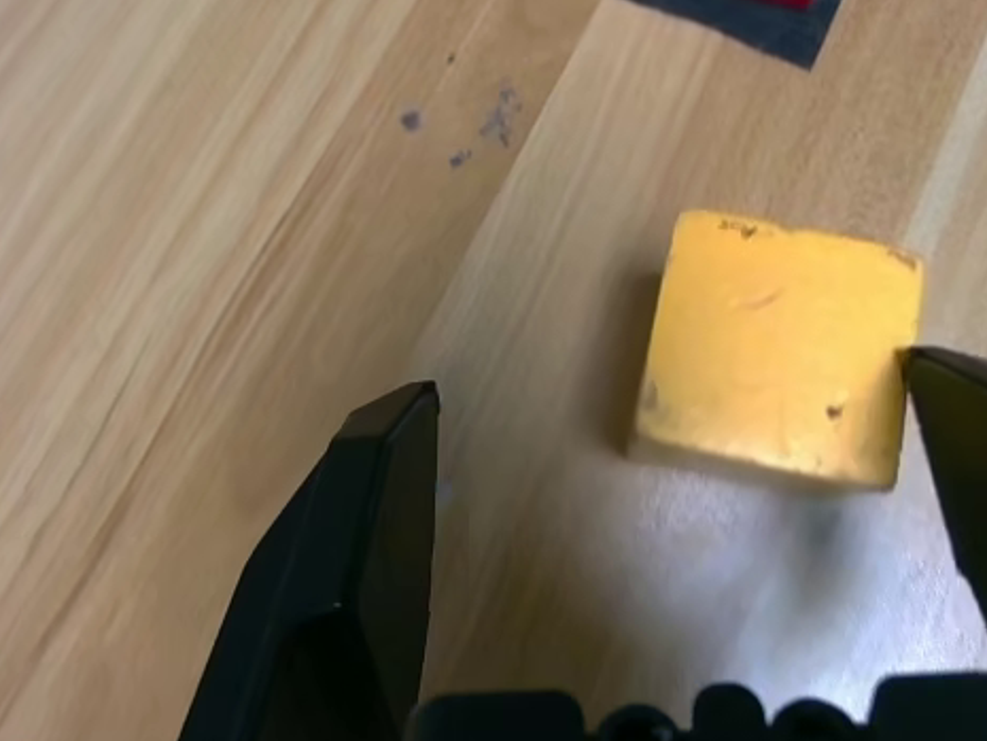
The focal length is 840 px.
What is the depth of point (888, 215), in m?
0.173
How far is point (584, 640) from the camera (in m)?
0.156
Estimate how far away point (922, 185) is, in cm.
17.5
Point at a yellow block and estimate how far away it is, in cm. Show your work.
Position in the image: (786, 325)
Edges: (654, 331), (899, 372)
Size in the image = √((899 - 654)² + (372 - 331)²) = 248 px
Physical size ≈ 3.8 cm
Depth = focal length × physical size / size in the image = 840 × 3.8 / 248 = 12.9 cm
